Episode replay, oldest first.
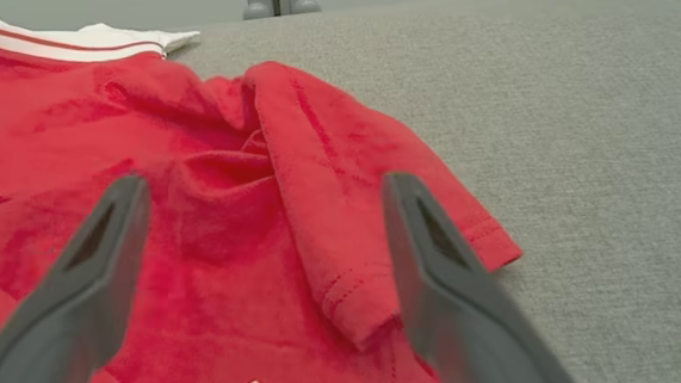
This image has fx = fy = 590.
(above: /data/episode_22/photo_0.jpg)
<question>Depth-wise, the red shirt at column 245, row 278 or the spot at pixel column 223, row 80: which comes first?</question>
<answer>the red shirt at column 245, row 278</answer>
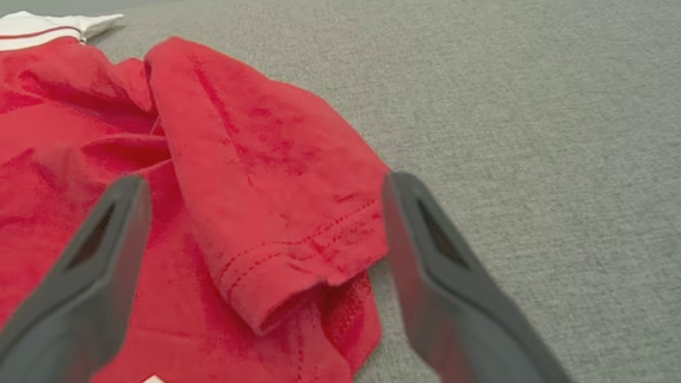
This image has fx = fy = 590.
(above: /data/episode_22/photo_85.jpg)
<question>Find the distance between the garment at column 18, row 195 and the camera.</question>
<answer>It's about 21.5 centimeters away.</answer>
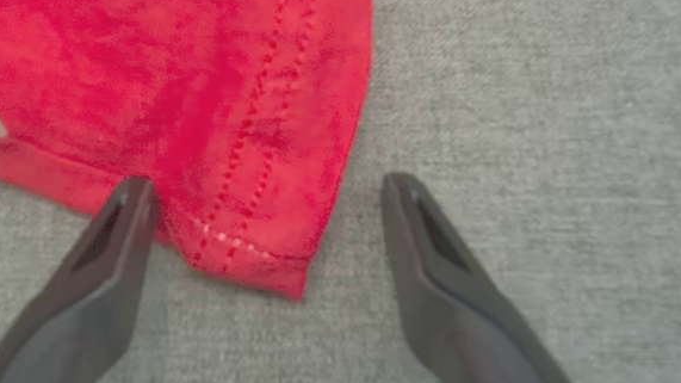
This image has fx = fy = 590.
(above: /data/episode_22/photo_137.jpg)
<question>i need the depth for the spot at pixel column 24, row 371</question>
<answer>Maybe 6.5 centimeters.</answer>
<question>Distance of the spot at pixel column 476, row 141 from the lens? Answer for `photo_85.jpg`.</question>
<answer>Somewhere near 26.6 centimeters.</answer>
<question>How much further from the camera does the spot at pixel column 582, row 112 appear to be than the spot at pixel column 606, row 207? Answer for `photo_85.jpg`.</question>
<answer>It's 4.4 centimeters farther away.</answer>
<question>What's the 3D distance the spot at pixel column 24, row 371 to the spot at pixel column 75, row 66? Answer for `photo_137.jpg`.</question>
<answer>Just about 5.6 centimeters.</answer>
